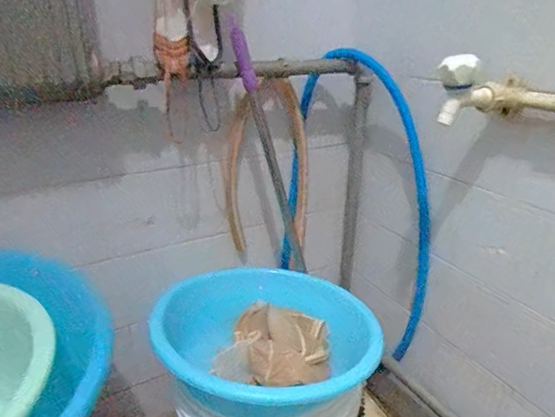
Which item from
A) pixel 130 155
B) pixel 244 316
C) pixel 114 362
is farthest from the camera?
pixel 114 362

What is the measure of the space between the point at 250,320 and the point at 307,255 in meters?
0.24

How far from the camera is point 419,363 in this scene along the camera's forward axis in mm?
805

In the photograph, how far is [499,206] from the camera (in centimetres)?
63.4

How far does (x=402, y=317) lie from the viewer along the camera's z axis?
36.48 inches

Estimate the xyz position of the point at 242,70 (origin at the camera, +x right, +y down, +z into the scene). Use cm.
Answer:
(-5.8, -22.5, 67.2)

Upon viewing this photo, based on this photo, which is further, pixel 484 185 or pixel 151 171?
pixel 151 171

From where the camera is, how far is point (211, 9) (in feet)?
2.03

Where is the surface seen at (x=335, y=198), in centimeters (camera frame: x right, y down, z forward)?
(12.7, -2.1, 90.2)

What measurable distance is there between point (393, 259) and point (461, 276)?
211mm

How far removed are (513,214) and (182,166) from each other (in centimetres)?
54.9

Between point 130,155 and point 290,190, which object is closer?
point 130,155

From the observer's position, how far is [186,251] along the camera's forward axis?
2.717 feet

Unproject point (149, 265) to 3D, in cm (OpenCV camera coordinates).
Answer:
(-25.0, 11.1, 80.1)

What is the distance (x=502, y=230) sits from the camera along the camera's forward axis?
638 mm

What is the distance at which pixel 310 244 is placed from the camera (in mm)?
933

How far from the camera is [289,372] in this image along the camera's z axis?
629mm

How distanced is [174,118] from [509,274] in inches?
23.05

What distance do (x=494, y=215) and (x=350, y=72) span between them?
0.36 metres

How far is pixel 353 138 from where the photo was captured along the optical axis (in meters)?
0.85

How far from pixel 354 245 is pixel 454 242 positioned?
261 mm

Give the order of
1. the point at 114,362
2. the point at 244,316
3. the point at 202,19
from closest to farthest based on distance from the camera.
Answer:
the point at 202,19
the point at 244,316
the point at 114,362

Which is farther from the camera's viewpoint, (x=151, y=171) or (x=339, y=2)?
(x=339, y=2)
